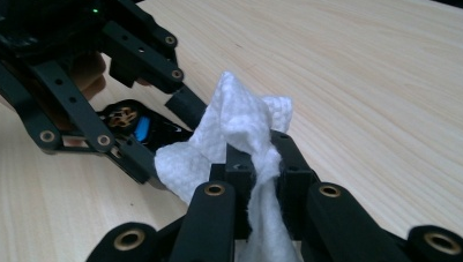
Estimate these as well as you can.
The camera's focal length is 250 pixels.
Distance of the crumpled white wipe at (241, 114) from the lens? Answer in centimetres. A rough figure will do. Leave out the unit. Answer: 9
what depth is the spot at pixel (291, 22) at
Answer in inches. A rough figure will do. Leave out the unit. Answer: 13
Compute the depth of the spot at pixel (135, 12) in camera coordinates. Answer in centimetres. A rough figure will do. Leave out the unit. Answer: 14
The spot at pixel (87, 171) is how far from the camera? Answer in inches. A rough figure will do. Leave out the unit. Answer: 8
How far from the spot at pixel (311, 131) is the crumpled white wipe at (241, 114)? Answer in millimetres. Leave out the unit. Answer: 138
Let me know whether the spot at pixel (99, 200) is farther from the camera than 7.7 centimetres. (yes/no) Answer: Yes.
